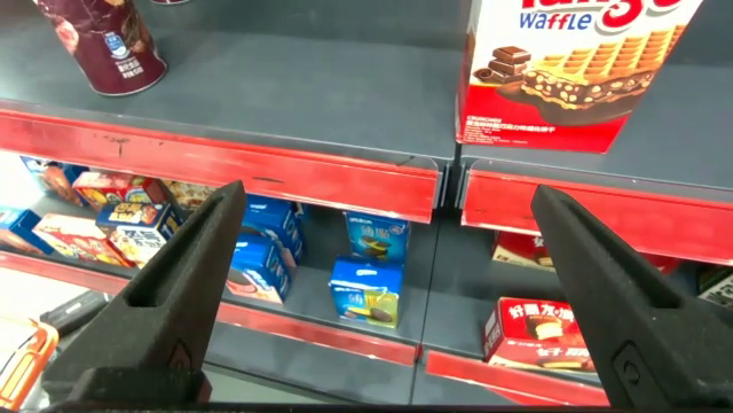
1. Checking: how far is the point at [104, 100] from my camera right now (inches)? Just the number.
13
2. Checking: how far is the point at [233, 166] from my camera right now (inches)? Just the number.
12
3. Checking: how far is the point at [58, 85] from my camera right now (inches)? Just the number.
14
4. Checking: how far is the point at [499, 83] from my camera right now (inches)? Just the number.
9
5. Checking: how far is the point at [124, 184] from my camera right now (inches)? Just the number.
26
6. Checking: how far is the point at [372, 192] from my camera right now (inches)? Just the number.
11
